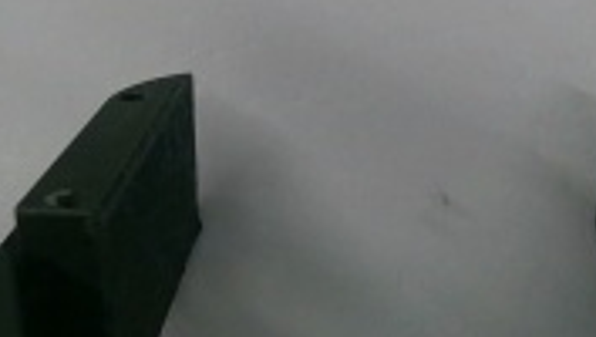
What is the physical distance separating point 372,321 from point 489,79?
0.044 m

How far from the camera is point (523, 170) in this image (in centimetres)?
11.1

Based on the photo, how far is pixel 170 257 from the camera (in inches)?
3.24

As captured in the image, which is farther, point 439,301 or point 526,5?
point 526,5

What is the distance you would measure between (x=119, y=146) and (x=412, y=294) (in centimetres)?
4.9

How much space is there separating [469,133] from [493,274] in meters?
0.022

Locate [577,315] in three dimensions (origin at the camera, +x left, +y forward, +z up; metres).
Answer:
(-0.038, 0.102, -0.020)

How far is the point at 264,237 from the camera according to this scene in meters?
0.108

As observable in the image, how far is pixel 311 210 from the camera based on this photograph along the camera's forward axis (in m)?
0.109

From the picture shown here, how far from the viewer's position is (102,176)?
0.224 feet

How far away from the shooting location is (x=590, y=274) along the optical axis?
104mm

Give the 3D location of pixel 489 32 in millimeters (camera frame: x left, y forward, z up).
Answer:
(-33, 121, 23)

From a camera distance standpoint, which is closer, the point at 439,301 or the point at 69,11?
the point at 439,301

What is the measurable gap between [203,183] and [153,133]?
3.5 centimetres

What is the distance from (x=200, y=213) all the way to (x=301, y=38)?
0.034 m

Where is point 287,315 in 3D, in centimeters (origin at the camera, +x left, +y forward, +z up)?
(0.1, 10.3, -2.0)

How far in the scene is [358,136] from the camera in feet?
0.373

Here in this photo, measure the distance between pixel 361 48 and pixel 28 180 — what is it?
0.056 metres

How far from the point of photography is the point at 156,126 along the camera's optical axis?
7.8 cm

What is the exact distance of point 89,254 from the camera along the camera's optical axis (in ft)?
0.207
